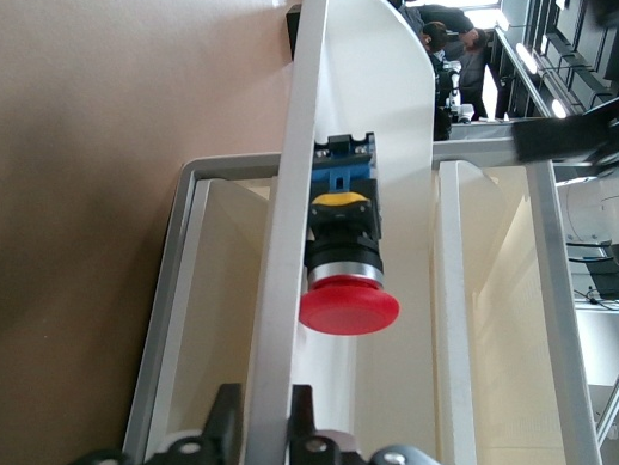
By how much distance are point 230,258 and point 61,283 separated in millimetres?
179

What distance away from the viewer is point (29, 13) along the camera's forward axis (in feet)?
0.76

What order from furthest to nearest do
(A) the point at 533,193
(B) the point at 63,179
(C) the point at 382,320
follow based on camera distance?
(A) the point at 533,193, (B) the point at 63,179, (C) the point at 382,320

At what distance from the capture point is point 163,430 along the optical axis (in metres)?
0.32

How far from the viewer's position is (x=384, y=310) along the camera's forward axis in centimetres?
18.9

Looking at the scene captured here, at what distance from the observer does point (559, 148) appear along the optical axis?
29.7cm

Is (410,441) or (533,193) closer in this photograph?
(410,441)

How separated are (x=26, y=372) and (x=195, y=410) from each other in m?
0.15

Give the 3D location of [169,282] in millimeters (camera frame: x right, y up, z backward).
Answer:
(-107, -38, -349)

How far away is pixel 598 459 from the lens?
0.25 m

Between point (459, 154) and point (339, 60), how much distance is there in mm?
135

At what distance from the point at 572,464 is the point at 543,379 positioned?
0.07 m

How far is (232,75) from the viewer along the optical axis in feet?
1.69

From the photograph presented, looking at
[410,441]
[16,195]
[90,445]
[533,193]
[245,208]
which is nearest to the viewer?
[16,195]

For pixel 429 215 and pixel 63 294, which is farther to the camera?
pixel 429 215

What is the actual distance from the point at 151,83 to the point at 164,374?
217 mm

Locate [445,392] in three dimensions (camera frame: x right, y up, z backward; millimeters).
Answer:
(84, -99, -287)

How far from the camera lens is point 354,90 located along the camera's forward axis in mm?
283

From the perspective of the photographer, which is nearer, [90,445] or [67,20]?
[67,20]

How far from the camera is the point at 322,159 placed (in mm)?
209

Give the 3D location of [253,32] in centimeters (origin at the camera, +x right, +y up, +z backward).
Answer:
(-7.2, 25.7, -59.4)

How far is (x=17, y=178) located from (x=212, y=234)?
0.18m

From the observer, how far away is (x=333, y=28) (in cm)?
24.7
